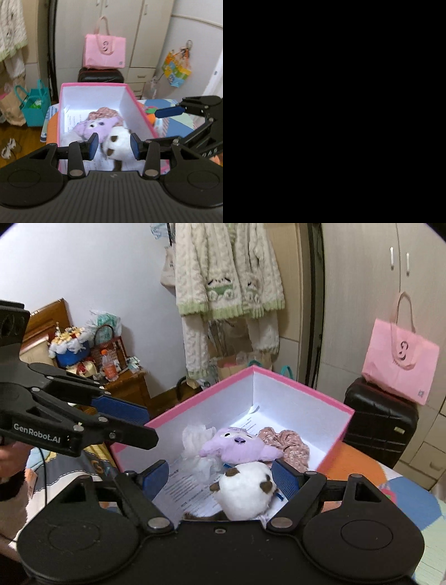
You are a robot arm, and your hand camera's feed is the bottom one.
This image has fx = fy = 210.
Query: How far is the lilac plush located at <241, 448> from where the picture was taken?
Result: That's 0.268 m.
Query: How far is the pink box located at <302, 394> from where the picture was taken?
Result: That's 0.323 m.
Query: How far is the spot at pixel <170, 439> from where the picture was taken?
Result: That's 0.318 m.
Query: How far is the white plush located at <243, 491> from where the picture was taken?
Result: That's 0.230 m.
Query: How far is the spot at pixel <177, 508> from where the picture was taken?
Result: That's 0.287 m.
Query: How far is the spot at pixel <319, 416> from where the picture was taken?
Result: That's 0.316 m.
